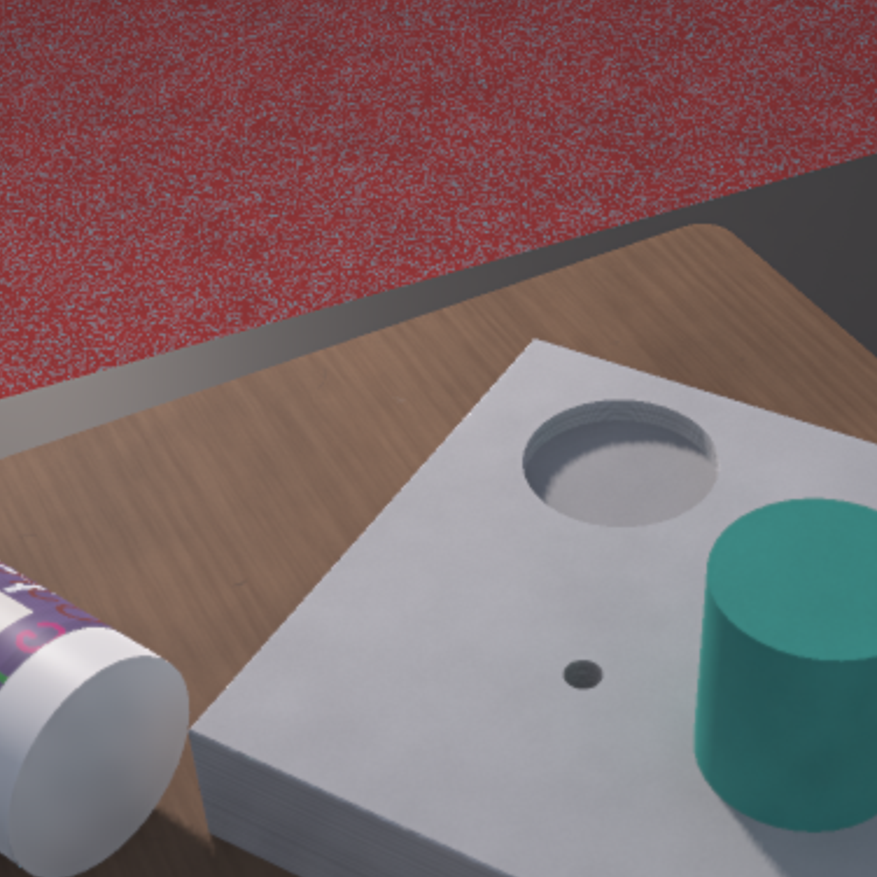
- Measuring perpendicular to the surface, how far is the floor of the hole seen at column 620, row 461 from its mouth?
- 0.007 m
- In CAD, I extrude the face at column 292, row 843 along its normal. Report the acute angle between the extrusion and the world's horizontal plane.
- 0°
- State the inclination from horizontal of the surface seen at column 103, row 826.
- 90°
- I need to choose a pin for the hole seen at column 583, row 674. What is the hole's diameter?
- 0.009 m
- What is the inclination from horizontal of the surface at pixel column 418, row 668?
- 0°
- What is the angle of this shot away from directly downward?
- 50°
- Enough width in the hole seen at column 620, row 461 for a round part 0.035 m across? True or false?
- true
